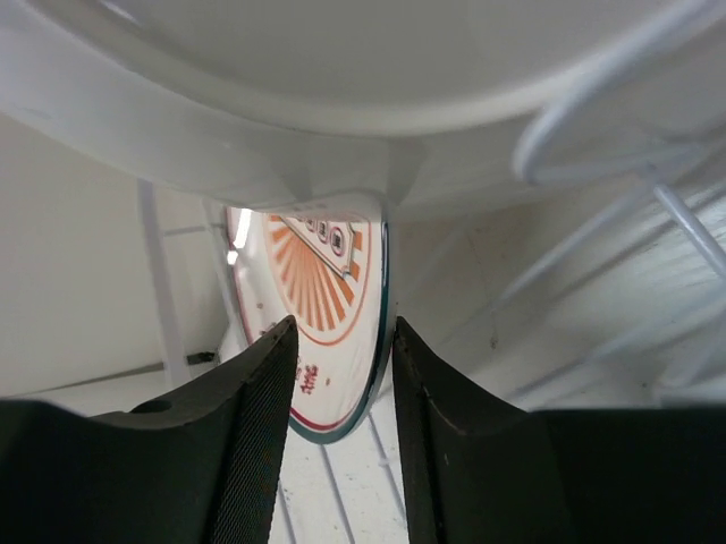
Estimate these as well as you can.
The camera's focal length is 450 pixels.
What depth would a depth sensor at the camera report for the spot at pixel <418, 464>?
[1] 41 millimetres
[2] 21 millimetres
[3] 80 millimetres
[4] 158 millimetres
3
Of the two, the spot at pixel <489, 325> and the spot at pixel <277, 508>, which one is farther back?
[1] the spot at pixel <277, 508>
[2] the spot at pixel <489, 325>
1
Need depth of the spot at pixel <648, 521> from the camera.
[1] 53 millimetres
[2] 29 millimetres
2
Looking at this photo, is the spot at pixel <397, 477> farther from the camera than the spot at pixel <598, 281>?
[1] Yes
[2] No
1
